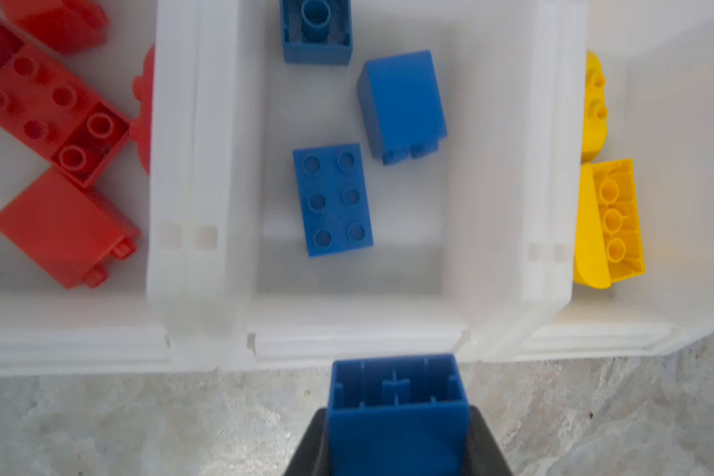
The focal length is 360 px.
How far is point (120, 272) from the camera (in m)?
0.169
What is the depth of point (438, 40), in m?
0.200
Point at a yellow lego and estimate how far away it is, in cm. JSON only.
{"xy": [607, 255], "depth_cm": 20.6}
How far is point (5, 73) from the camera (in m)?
0.143
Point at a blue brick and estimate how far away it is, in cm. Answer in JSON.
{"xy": [397, 402], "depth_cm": 8.3}
